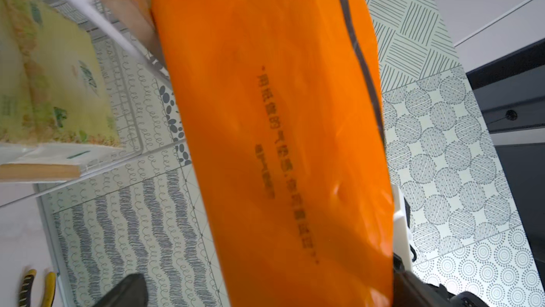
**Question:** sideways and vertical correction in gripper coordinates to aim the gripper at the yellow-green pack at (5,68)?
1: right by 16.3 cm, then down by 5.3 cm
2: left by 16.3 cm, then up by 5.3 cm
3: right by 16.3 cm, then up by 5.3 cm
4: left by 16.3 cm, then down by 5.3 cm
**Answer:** 2: left by 16.3 cm, then up by 5.3 cm

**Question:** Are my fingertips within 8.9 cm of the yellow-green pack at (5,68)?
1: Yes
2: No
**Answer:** 2: No

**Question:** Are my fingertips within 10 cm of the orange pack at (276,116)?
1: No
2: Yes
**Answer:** 2: Yes

